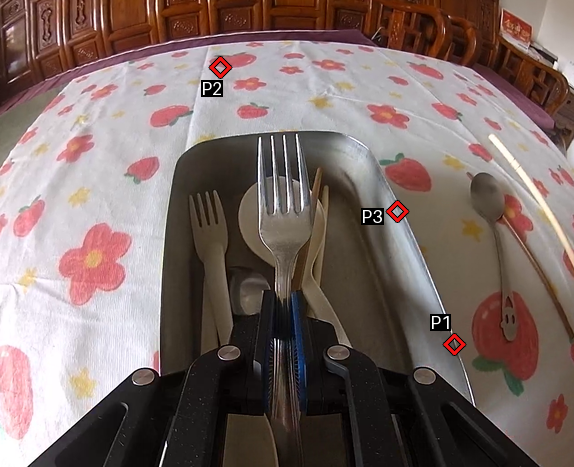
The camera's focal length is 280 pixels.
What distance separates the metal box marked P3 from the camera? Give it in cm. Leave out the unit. 14.1
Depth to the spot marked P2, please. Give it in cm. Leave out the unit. 37.7
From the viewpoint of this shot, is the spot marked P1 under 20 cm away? Yes.
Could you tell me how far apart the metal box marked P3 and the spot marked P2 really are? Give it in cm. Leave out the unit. 38.3
